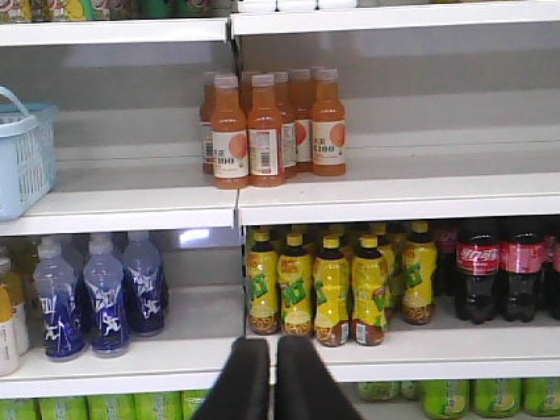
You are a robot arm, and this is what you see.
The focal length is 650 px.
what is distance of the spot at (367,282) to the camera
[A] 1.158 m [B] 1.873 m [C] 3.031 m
A
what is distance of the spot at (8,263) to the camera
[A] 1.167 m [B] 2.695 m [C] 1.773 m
A
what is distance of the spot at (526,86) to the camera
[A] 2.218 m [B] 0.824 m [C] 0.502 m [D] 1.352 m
D
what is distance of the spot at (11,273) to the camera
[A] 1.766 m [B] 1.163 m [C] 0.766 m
B
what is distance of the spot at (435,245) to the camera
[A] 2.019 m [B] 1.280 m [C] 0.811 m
B
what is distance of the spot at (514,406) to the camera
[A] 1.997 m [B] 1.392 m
B
